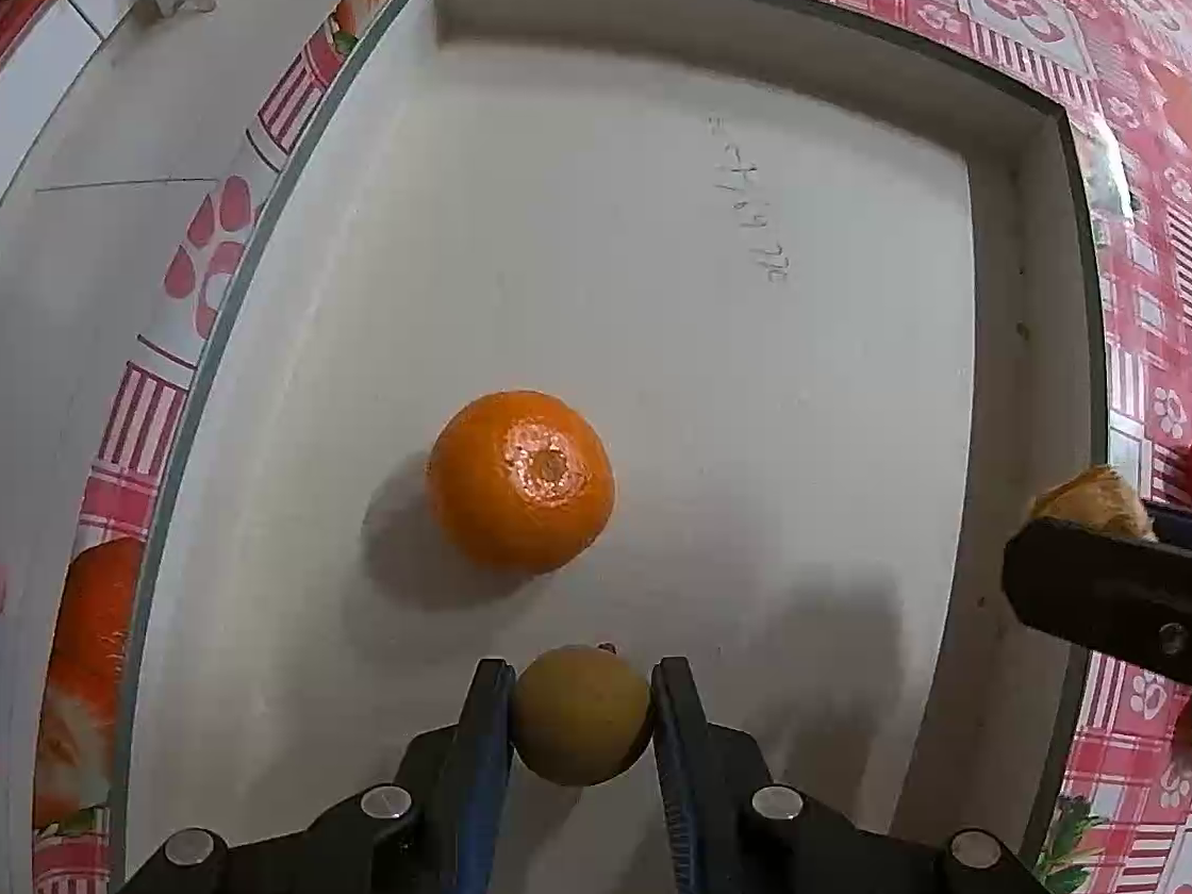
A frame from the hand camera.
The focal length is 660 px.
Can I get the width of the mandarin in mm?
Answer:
37
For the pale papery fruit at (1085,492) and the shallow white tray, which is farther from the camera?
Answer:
shallow white tray
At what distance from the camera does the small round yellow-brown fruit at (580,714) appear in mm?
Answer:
105
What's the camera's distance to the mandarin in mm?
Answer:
123
